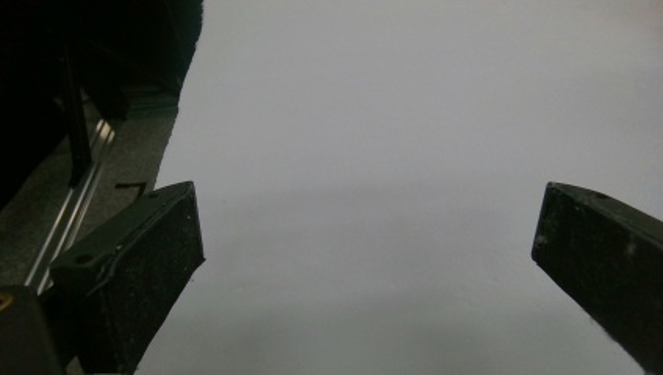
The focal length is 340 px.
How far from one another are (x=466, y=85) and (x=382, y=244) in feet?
0.429

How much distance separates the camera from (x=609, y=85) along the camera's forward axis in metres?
0.209

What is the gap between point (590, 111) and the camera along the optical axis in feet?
0.639

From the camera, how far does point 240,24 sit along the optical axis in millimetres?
289

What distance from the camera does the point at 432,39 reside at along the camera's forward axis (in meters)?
0.255

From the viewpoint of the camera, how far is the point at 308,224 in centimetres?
15.8

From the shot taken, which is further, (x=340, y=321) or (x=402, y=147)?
(x=402, y=147)

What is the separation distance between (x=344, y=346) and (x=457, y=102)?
6.15 inches

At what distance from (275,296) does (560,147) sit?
16.4 cm

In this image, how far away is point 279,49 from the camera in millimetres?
258

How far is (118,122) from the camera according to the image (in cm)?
121.0

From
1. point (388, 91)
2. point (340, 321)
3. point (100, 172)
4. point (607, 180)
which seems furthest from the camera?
point (100, 172)

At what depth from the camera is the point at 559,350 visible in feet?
0.388

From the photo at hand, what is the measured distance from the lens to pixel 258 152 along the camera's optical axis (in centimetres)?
19.0

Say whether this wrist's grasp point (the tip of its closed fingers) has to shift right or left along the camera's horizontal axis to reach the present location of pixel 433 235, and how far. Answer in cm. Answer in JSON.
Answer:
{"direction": "right", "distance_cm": 3.6}

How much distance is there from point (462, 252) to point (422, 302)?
1.14 inches

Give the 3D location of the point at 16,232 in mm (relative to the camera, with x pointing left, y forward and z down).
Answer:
(889, 950, 125)

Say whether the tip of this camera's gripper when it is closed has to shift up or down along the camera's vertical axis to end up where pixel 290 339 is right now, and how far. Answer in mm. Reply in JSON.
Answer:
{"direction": "down", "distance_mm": 49}

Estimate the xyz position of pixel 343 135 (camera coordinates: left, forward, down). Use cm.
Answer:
(-0.7, 19.5, -3.0)

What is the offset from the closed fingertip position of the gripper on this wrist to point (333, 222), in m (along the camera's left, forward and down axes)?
(0.009, 0.044, 0.009)

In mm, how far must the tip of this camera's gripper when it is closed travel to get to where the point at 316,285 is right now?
44

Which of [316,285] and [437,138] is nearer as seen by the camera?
[316,285]

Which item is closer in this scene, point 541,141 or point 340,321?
point 340,321

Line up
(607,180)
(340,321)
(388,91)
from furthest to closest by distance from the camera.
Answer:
(388,91) → (607,180) → (340,321)

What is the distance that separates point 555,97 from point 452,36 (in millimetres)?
90

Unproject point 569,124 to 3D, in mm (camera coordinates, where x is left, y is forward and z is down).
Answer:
(-134, 189, -36)

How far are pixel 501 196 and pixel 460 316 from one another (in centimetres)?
6.5
